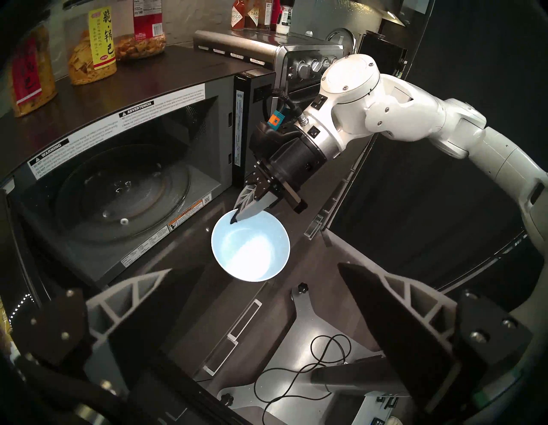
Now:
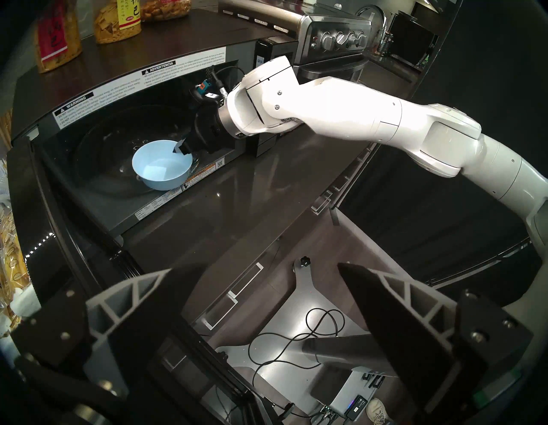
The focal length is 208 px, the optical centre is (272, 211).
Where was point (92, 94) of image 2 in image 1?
[67, 141]
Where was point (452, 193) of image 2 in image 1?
[439, 202]
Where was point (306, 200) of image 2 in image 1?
[300, 227]
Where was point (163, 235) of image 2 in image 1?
hidden
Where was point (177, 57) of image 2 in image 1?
[155, 97]
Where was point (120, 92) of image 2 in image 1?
[97, 137]
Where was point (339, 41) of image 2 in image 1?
[315, 69]
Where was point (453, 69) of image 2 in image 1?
[426, 82]
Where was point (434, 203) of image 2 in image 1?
[422, 214]
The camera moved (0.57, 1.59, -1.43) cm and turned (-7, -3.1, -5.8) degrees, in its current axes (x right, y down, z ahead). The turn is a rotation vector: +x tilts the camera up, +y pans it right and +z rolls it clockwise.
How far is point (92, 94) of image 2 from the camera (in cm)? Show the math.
Match in image 1: (67, 141)
Lens distortion: too large to triangulate
Depth ≈ 21.0 cm
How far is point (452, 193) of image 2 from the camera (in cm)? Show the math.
Match in image 1: (439, 202)
Lens distortion: too large to triangulate
Depth ≈ 88.1 cm
